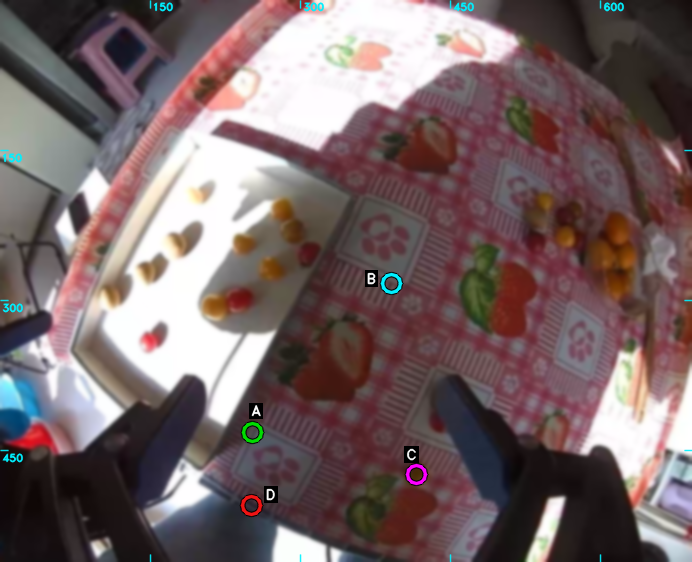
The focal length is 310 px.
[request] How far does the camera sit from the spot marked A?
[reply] 25.3 centimeters
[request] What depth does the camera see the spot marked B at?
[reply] 27.5 centimeters
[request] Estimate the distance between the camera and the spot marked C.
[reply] 23.0 centimeters
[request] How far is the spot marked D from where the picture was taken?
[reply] 23.4 centimeters
